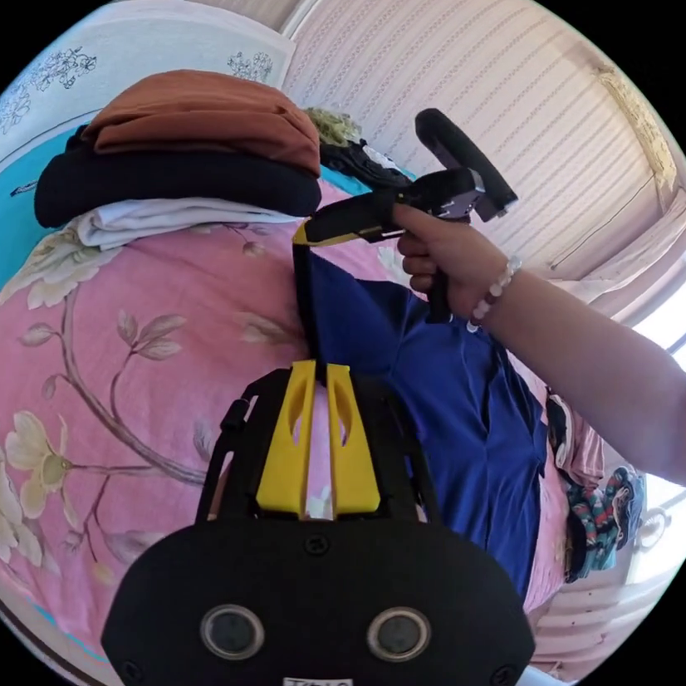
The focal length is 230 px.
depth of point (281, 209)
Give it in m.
Roughly 0.280 m.
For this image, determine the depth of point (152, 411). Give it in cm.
13.0 cm, roughly.
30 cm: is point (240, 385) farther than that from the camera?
no
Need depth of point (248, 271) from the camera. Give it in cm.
That's 24.4 cm.
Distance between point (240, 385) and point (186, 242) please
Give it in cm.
About 19.0 cm.
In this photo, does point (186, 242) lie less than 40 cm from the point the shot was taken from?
yes
